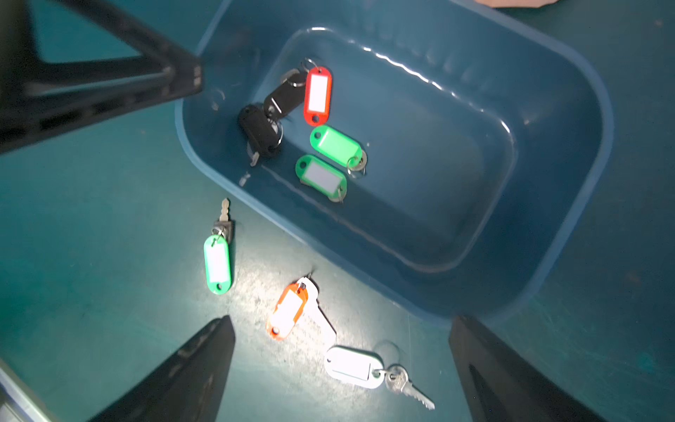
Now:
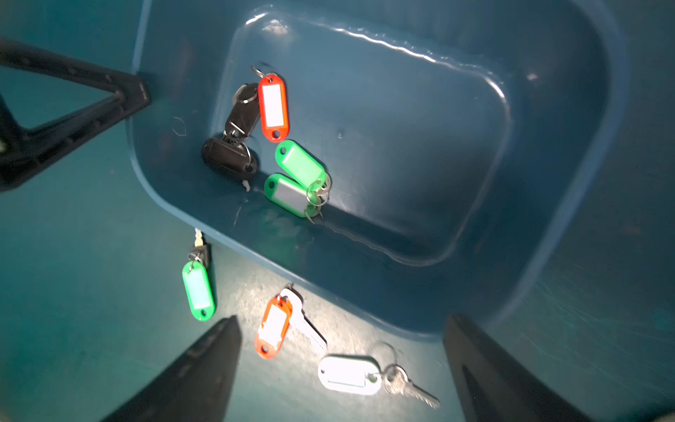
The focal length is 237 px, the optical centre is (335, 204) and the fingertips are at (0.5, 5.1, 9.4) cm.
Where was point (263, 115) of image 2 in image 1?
[307, 99]
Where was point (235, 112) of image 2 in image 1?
[279, 91]
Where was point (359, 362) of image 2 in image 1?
[364, 356]
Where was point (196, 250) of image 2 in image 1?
[221, 225]
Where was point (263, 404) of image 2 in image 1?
[266, 382]
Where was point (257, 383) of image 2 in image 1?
[263, 362]
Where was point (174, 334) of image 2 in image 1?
[186, 301]
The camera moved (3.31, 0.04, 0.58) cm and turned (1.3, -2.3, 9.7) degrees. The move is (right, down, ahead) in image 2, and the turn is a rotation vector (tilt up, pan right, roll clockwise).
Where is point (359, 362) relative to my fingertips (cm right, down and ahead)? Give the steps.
Match in image 1: (364, 356)
Lens distortion: small
With the camera's turn undone = (364, 356) rotated by (-1.3, 2.3, -9.7) degrees = (400, 357)
Shift in x = 400 - 359 = 41 px
Pixels from centre = 400 - 335 = 65 px
Depth = (focal length · move right - pixels from centre · move ahead) / shift = (237 · 3.31 - 65 · 0.58) / 41 = (784.47 - 37.7) / 41 = 746.77 / 41 = 18.2 cm
Right of the camera ≈ 1.8 cm
Down from the camera ≈ 11.3 cm
Offset = (right, down, depth) - fingertips = (1.8, 11.3, 18.2) - (0.5, 5.1, 9.4) = (1.3, 6.2, 8.8) cm
Between the fingers? no
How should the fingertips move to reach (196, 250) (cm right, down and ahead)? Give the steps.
Match in image 1: (221, 225)
Lens distortion: small
With the camera's turn undone = (221, 225) rotated by (-1.3, 2.3, -9.7) degrees = (238, 248)
Shift in x = 238 - 196 = 42 px
Pixels from centre = 238 - 335 = -97 px
Depth = (focal length · move right - pixels from centre · move ahead) / shift = (237 · 3.31 - (-97) · 0.58) / 42 = (784.47 - (-56.26)) / 42 = 840.73 / 42 = 20.0 cm
Right of the camera ≈ -11.8 cm
Down from the camera ≈ 3.6 cm
Offset = (right, down, depth) - fingertips = (-11.8, 3.6, 20.0) - (0.5, 5.1, 9.4) = (-12.3, -1.5, 10.6) cm
Between the fingers? no
